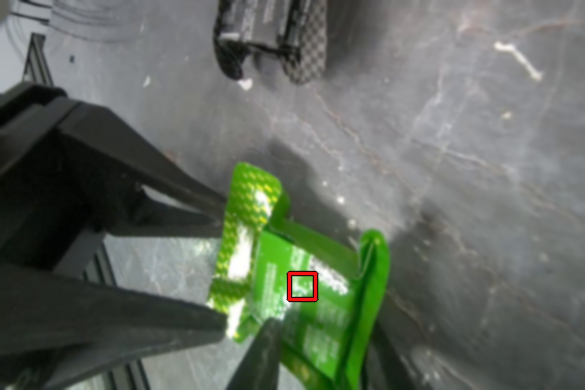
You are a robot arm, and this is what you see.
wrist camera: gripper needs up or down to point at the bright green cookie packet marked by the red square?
up

